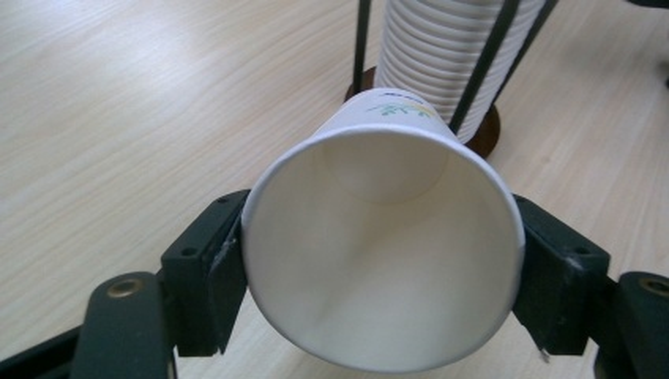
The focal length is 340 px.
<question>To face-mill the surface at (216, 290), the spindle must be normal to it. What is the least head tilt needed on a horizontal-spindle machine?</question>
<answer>8 degrees</answer>
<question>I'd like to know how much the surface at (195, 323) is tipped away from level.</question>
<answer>49 degrees</answer>
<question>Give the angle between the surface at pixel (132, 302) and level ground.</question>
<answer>36 degrees</answer>
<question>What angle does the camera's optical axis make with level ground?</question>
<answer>58 degrees</answer>
